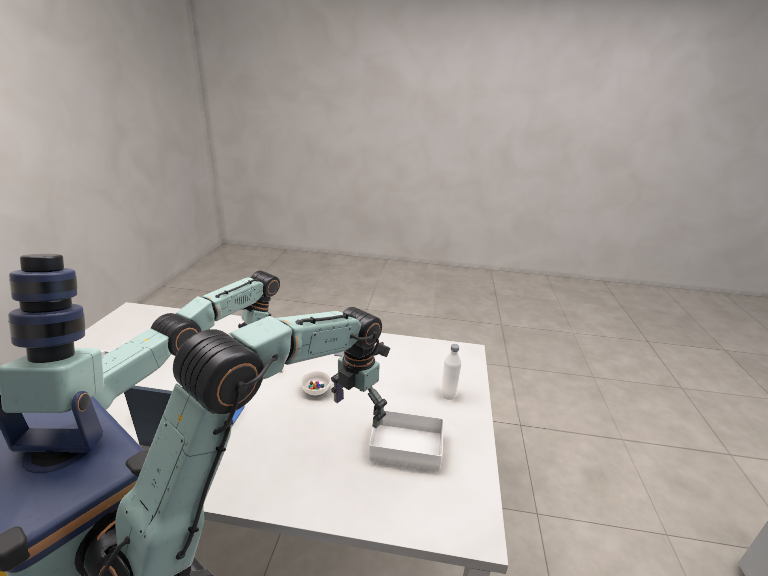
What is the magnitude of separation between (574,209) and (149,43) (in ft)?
13.74

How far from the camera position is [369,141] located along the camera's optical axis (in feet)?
14.19

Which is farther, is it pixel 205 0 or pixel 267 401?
pixel 205 0

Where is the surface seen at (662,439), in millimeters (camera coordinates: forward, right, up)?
(2560, 1691, -920)

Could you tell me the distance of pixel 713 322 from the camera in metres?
3.88

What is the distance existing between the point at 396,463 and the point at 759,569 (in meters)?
1.69

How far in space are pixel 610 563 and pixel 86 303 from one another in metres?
3.68

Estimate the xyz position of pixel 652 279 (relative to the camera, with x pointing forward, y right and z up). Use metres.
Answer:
(4.514, 2.874, 0.091)

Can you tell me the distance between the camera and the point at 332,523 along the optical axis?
3.956ft

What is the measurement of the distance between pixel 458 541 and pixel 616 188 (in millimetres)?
4023

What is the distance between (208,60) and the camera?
13.827 ft

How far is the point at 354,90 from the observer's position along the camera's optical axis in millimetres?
4134

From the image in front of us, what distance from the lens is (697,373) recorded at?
3172 mm

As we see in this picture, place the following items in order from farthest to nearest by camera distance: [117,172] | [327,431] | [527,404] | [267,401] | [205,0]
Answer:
[205,0]
[117,172]
[527,404]
[267,401]
[327,431]

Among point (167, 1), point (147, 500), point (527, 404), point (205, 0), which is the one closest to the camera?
point (147, 500)

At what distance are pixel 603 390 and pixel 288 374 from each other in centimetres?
228.6

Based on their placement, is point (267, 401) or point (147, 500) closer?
point (147, 500)

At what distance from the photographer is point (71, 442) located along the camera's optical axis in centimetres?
67.6

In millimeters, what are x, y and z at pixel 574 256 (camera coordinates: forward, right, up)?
(4531, 2047, 338)

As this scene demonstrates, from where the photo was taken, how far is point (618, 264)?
177.07 inches

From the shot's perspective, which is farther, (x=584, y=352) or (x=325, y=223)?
(x=325, y=223)

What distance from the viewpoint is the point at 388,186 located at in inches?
177.17

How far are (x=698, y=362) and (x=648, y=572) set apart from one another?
205.6 cm
